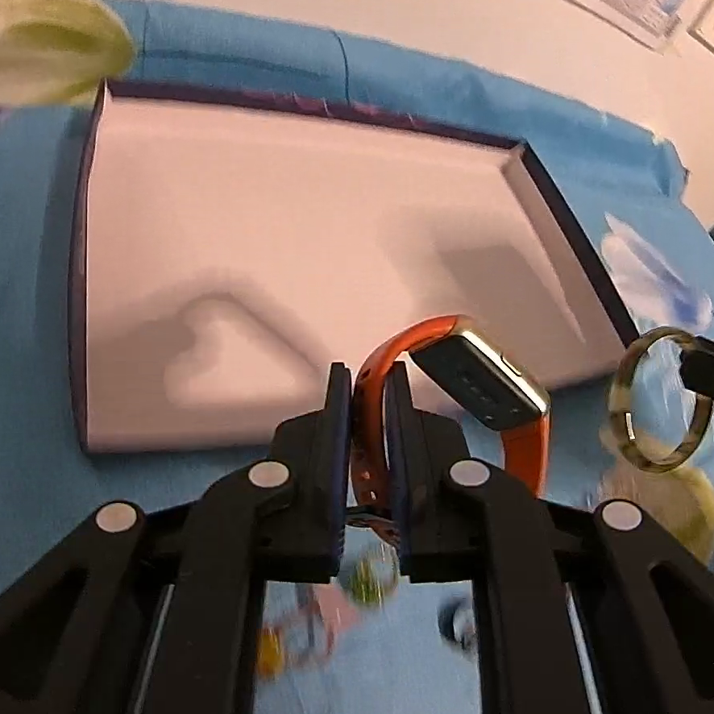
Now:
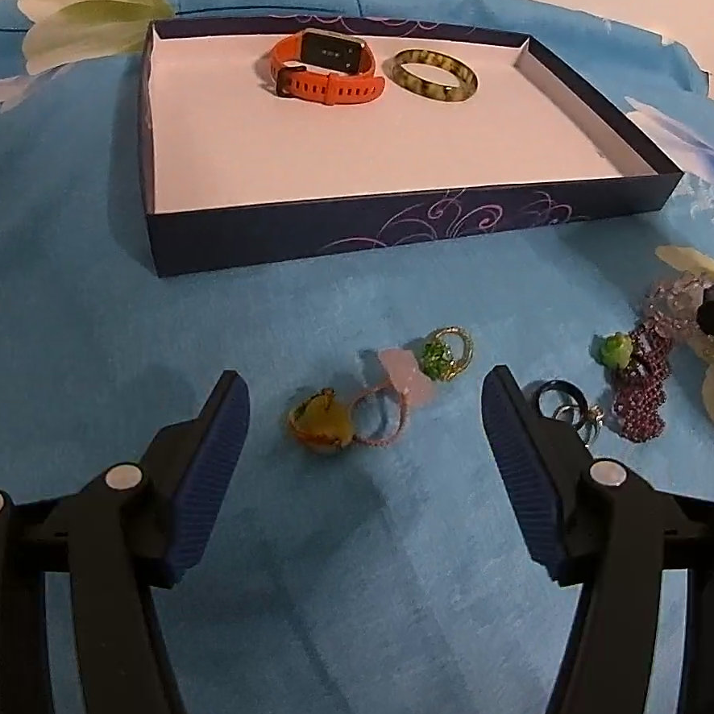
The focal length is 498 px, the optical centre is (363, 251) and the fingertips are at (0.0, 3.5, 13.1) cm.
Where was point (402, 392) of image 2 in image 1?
[330, 622]
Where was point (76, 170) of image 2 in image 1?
[3, 279]
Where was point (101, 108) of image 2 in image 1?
[34, 185]
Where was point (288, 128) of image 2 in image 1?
[244, 243]
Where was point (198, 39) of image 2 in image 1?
[157, 108]
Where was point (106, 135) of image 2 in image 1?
[37, 228]
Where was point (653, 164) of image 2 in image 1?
[616, 323]
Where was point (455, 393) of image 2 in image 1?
[380, 617]
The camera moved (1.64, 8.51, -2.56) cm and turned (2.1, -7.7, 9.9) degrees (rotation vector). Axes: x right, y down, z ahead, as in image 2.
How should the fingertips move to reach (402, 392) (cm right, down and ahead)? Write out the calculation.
In image 1: (330, 622)
Lens distortion: too large to triangulate
Depth ≈ 15.6 cm
Right of the camera ≈ 1.2 cm
Down from the camera ≈ 4.6 cm
From the fingertips = (right, down, depth) - fingertips = (1.2, 4.6, 15.6) - (0.0, 3.5, 13.1) = (1.2, 1.1, 2.5) cm
Between the fingers? no
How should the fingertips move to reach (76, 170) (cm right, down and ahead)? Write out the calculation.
In image 1: (3, 279)
Lens distortion: too large to triangulate
Depth ≈ 20.7 cm
Right of the camera ≈ -13.7 cm
Down from the camera ≈ -3.9 cm
From the fingertips = (right, down, depth) - fingertips = (-13.7, -3.9, 20.7) - (0.0, 3.5, 13.1) = (-13.7, -7.4, 7.6) cm
Between the fingers? no
